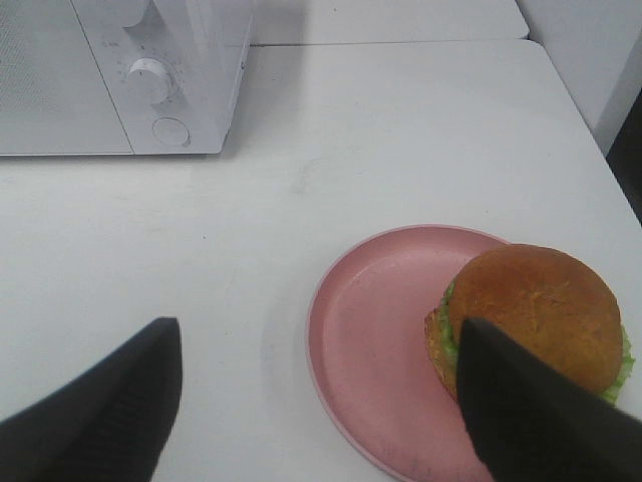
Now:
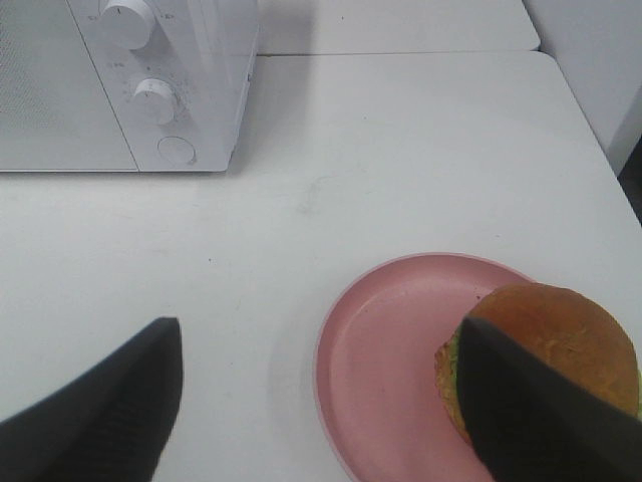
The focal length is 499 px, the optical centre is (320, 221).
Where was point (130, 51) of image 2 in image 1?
[125, 29]
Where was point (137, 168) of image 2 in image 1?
[133, 151]
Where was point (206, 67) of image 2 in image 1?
[199, 46]
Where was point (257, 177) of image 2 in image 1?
[251, 159]
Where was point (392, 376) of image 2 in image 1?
[384, 342]
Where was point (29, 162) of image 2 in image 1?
[26, 146]
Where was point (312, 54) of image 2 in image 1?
[305, 44]
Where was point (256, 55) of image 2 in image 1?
[250, 45]
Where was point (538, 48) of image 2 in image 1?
[527, 36]
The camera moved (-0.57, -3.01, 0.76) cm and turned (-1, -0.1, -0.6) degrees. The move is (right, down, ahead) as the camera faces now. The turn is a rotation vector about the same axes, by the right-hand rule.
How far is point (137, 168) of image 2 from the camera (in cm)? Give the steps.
Match in image 1: (133, 151)
Lens distortion: small
Without the rotation = (133, 151) rotated by (1, 0.1, 0.6) degrees = (134, 140)
Disparity in y = 140 - 168 = -28 px
Pixels from centre = 140 - 221 = -81 px
Depth = (focal length * move down - pixels from centre * move ahead) / disparity = (499 * (-3.01) - (-81) * 0.76) / (-28) = (-1501.99 - (-61.56)) / (-28) = -1440.43 / (-28) = 51.4 cm
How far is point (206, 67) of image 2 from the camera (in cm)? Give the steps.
Match in image 1: (199, 46)
Lens distortion: small
Without the rotation = (199, 46) rotated by (1, 0.1, 0.6) degrees = (201, 35)
Disparity in y = 35 - 67 = -32 px
Pixels from centre = 35 - 221 = -186 px
Depth = (focal length * move down - pixels from centre * move ahead) / disparity = (499 * (-3.01) - (-186) * 0.76) / (-32) = (-1501.99 - (-141.36)) / (-32) = -1360.63 / (-32) = 42.5 cm
